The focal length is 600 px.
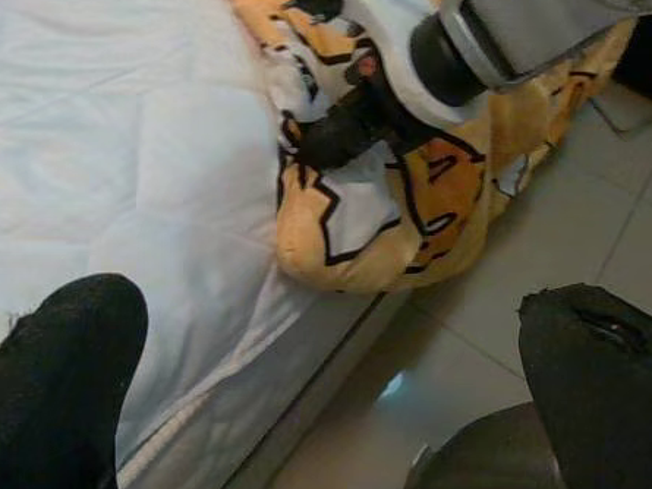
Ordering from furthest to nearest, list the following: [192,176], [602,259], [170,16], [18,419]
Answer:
1. [602,259]
2. [170,16]
3. [192,176]
4. [18,419]

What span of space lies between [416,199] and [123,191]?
0.203 meters

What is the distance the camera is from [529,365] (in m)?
0.099

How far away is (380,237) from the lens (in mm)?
388

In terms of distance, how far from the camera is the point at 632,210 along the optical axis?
1.164 meters

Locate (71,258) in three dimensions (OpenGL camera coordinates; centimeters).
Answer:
(-13.1, -0.8, -29.5)

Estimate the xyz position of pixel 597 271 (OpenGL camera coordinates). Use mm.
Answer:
(469, -49, -1067)

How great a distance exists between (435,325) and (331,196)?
648mm

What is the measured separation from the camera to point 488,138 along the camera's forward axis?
0.459 metres

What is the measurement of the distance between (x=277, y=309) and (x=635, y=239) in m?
0.957

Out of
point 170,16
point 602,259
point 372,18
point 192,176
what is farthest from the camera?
point 602,259

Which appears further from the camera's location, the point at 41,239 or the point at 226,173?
the point at 226,173

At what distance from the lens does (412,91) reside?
28.2 cm

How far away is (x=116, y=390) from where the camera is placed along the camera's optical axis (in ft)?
0.278

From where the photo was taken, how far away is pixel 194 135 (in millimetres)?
350

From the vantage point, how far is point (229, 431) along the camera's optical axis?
41.5 centimetres

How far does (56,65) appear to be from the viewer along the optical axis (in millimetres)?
358

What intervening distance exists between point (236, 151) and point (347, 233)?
83 mm

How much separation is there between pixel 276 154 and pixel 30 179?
14.1 cm

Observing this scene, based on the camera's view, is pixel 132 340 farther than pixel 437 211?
No

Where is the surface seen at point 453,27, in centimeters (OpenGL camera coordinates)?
(5.3, 9.0, -25.5)

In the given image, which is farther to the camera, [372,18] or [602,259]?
[602,259]

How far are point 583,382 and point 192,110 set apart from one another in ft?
1.036
